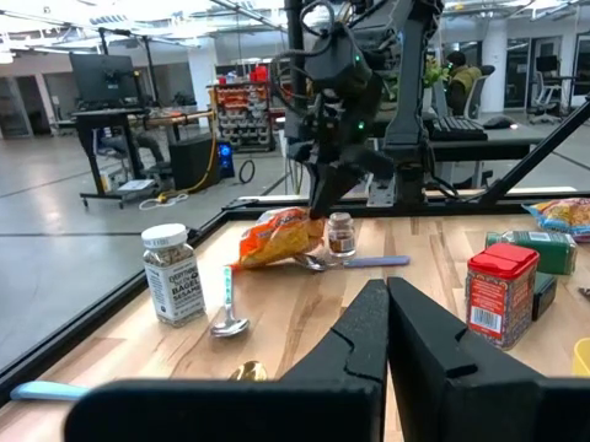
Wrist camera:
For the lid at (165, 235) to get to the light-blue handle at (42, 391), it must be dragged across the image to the left.
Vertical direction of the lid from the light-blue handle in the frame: up
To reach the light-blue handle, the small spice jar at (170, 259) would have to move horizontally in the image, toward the left.
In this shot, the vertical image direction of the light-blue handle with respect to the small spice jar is down.
